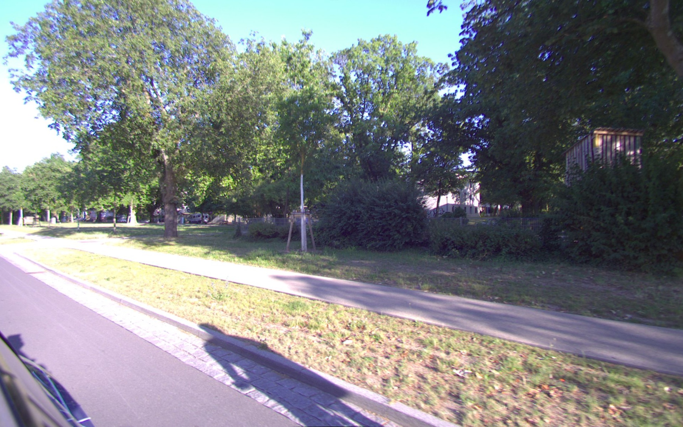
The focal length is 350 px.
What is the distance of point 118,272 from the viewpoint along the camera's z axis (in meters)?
9.93

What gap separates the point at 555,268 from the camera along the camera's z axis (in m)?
7.63

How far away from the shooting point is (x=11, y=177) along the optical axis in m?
57.5

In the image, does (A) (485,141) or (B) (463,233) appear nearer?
(B) (463,233)

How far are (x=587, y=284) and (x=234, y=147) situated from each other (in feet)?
60.2

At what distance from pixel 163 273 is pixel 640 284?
405 inches

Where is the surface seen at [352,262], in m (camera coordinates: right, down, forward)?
(0.43, 1.31, 9.53)

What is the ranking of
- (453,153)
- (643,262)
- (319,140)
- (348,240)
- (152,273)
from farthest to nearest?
1. (453,153)
2. (348,240)
3. (319,140)
4. (152,273)
5. (643,262)

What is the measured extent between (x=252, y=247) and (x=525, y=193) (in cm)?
2202

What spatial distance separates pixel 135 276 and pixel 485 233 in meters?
9.32

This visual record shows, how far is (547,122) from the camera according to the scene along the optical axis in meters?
9.66

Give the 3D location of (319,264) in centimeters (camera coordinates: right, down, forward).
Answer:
(-45, 135, 953)

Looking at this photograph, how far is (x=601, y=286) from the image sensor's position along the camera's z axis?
5.99 meters

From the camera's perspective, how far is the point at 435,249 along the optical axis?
404 inches

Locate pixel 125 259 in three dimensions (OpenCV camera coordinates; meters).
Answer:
(-7.46, 1.63, 12.55)

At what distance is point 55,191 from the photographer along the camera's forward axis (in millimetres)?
31642

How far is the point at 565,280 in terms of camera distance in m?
6.41

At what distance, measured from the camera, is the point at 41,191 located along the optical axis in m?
38.0

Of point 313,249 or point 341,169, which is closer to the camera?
point 313,249

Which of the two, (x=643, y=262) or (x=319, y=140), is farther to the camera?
(x=319, y=140)

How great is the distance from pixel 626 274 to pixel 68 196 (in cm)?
3887

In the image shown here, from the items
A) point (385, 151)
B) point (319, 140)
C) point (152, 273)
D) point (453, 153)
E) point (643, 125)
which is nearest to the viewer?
point (152, 273)

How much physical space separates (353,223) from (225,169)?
36.4 feet
